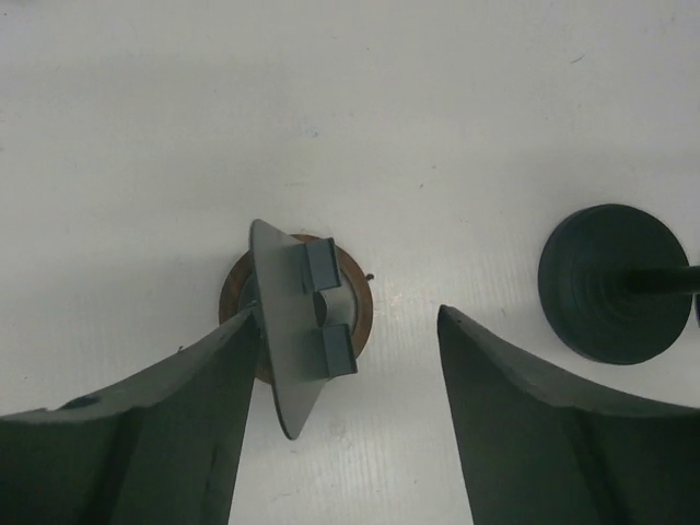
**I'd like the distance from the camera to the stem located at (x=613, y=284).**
0.285 metres.

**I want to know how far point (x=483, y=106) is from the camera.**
0.301 metres.

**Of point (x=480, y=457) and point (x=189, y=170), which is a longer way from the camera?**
Point (x=189, y=170).

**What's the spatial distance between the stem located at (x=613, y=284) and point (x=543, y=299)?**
0.046 metres.

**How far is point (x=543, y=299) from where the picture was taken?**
0.291 metres.

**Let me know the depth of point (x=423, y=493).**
0.268 metres.

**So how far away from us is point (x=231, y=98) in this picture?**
0.273 metres.

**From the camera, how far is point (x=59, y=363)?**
0.242 metres.

